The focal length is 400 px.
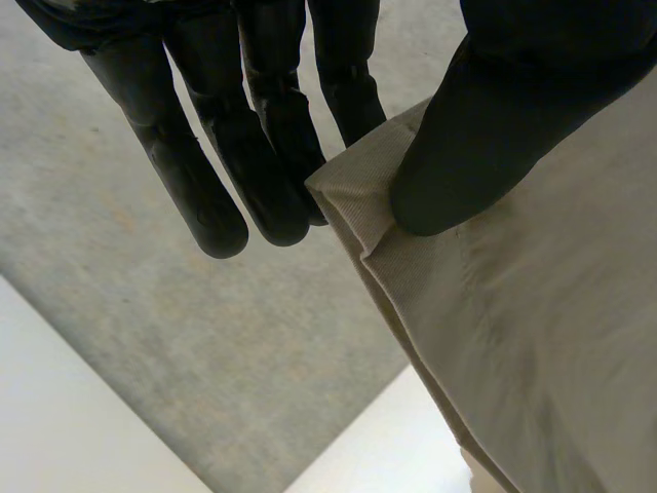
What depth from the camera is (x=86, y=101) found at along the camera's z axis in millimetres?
758

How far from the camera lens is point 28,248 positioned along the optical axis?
73.1 cm

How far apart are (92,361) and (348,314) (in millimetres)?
483

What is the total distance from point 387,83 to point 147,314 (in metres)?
0.664

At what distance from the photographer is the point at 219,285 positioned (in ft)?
2.531

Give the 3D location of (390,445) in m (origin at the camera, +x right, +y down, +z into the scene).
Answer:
(0.097, 0.311, 0.638)

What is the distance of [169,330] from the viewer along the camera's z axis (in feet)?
2.474

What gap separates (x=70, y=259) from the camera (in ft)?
2.422

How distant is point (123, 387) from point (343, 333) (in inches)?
16.57

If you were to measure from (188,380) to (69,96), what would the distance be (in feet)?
1.912

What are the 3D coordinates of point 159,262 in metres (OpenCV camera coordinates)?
(-0.321, 0.024, 0.759)

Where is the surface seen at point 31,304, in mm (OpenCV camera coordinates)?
(-543, 100, 728)

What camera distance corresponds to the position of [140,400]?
2.427 ft

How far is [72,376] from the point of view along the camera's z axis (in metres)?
0.700

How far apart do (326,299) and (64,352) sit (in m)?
0.490

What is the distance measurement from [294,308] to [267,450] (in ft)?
0.901

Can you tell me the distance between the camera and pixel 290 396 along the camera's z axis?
30.69 inches

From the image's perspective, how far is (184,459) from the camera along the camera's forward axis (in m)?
0.745
